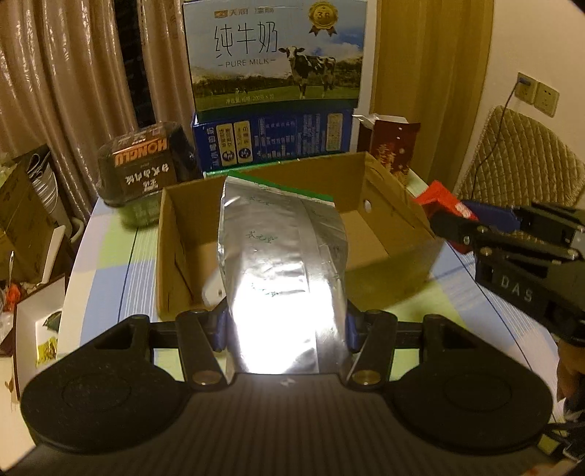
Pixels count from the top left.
In this photo, of pixel (407, 363) and pixel (280, 274), the more distant one is pixel (407, 363).
Depth comparison of pixel (319, 23) and pixel (283, 320): the farther is pixel (319, 23).
The distance from the camera to pixel (386, 296) comes out to 335 millimeters.
Of pixel (99, 240) and pixel (263, 317), the one farther from the camera is pixel (99, 240).
Between pixel (280, 274) and pixel (319, 23), the distance is 379 millimeters.
The actual distance between pixel (283, 320) and pixel (386, 296) is close to 261 millimeters.
